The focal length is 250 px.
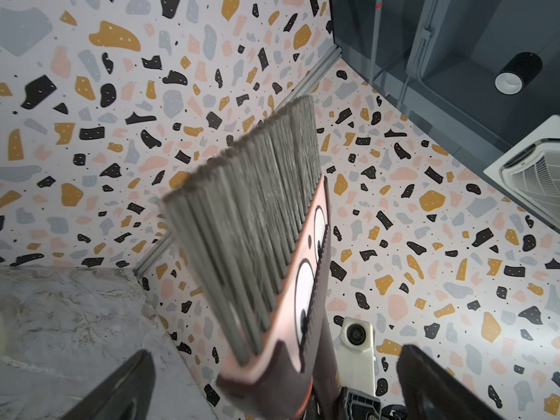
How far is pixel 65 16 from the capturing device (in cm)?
36.5

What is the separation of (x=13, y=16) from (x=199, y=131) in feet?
1.168

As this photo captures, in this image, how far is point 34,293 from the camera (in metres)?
0.506

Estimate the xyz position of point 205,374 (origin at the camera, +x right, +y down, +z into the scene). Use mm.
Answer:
(-226, 466, 726)

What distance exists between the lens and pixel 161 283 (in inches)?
32.69

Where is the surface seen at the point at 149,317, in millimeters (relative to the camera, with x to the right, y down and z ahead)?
(-380, 294, 702)

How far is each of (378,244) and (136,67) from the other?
2.201 ft

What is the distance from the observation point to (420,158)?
2.326ft

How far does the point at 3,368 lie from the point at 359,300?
2.377 ft

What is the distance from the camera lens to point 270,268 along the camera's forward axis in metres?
0.091

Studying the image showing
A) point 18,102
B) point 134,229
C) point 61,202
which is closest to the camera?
point 18,102

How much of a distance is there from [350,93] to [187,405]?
92.6 centimetres

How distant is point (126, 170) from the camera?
0.585 meters

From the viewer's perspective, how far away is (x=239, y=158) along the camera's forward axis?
0.074m

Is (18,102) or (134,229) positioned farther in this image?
(134,229)

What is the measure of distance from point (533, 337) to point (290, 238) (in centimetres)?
77.4

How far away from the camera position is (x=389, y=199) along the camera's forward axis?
2.315 feet

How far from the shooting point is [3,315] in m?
0.435

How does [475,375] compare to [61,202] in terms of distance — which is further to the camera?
[475,375]

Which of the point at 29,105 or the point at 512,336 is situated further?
the point at 512,336

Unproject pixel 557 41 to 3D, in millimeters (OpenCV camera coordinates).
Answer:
(2052, -1165, 1952)

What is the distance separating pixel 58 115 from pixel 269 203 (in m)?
0.528

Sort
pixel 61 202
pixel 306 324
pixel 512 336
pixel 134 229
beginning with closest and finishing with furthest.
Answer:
pixel 306 324 < pixel 61 202 < pixel 512 336 < pixel 134 229
